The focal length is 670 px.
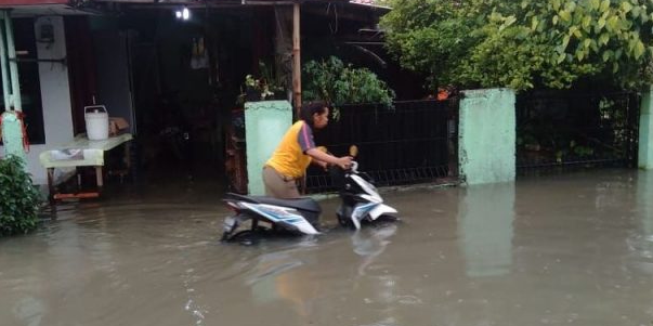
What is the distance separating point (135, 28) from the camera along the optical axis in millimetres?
13255

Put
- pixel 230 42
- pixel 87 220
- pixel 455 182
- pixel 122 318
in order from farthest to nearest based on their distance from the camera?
pixel 230 42 → pixel 455 182 → pixel 87 220 → pixel 122 318

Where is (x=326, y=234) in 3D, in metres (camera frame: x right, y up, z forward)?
(0.00, -0.76, 7.08)

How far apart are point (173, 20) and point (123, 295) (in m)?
9.77

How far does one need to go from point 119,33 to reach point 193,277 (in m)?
8.03

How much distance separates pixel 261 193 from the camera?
8822 millimetres

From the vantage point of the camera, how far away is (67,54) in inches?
414

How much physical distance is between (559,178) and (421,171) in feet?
7.11

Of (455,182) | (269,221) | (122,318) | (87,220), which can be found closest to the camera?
(122,318)

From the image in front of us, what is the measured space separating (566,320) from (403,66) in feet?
22.2

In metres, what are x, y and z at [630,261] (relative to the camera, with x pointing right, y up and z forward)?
(2.68, -0.87, 5.93)

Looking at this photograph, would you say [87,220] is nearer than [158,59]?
Yes

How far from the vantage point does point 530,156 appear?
35.0 ft

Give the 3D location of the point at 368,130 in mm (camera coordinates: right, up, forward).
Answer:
(590, 455, 9350)

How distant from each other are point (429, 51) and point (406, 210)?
10.0 feet

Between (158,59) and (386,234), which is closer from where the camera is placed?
(386,234)

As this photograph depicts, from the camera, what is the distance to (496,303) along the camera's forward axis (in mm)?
4909

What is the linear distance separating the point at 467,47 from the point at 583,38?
1.62m

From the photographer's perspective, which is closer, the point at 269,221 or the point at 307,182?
the point at 269,221

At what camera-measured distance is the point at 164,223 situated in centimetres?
793

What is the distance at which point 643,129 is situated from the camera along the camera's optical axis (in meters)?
10.5

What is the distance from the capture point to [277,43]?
424 inches

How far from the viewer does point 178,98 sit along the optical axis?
1530 cm
